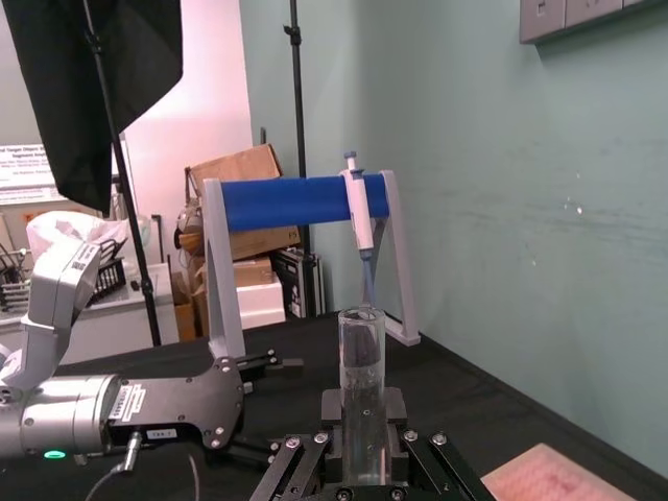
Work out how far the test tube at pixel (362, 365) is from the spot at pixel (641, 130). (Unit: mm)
675 mm
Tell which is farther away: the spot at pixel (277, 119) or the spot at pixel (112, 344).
Probably the spot at pixel (277, 119).
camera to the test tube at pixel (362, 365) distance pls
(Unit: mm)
Close to 153 mm.
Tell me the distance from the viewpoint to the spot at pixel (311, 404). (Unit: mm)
About 518 mm from the camera.
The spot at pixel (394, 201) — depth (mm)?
665 mm, roughly.
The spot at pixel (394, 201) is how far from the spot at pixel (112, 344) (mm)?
Looks like 927 mm.
